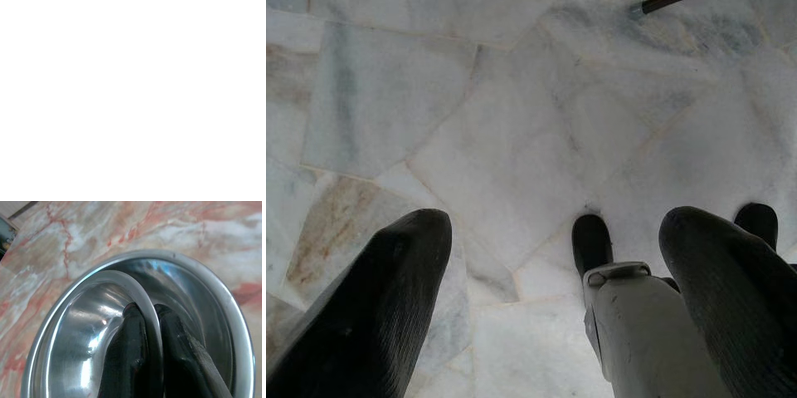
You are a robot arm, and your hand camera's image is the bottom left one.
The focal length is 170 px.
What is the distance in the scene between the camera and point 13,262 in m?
0.453

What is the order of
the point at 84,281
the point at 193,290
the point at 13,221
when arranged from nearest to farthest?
the point at 193,290 → the point at 84,281 → the point at 13,221

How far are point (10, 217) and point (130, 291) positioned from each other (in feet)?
3.855

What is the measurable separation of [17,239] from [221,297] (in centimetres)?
66.5

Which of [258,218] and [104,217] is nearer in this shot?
[258,218]

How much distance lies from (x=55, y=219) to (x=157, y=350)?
542 millimetres

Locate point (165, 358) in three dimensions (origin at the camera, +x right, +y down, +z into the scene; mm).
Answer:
(14, 23, 65)

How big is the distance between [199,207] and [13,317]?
1.139 feet

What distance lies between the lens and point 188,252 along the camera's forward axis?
0.611 ft

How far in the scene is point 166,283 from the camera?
130 millimetres

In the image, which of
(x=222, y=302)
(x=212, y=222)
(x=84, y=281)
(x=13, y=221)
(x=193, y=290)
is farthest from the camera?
(x=13, y=221)

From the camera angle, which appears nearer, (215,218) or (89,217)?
(215,218)

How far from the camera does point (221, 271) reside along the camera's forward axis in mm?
155

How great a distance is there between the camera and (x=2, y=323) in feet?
0.994

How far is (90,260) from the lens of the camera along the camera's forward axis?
0.274m

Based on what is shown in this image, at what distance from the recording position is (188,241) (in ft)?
0.640

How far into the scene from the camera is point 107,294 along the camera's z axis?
138 millimetres

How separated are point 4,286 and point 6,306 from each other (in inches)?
3.67

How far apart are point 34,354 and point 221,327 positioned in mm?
153

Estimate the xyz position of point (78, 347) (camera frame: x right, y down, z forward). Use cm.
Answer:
(-4.8, 4.5, 15.3)

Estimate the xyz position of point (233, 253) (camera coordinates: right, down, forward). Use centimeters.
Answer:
(10.0, -4.4, 16.0)

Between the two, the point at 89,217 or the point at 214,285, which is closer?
the point at 214,285

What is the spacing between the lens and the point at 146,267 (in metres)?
0.137
